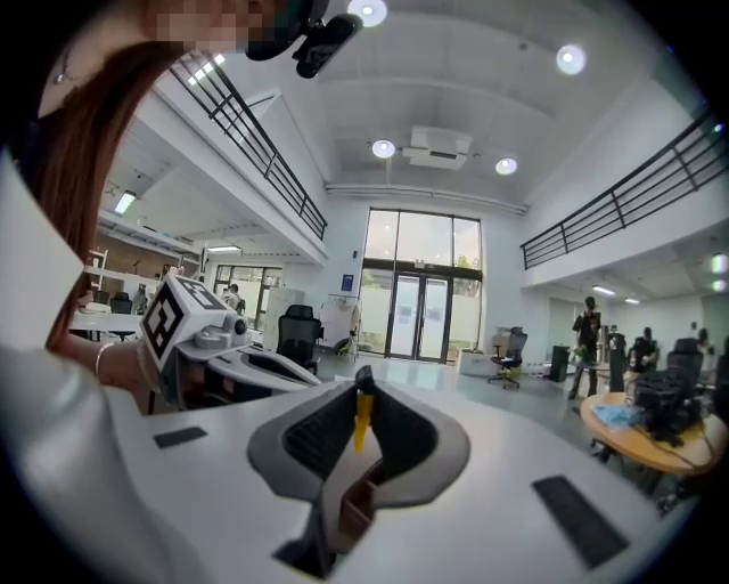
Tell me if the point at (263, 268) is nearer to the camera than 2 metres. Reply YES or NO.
NO
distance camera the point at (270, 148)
about 2.11 metres
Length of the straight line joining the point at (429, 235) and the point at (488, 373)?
about 3.82 metres
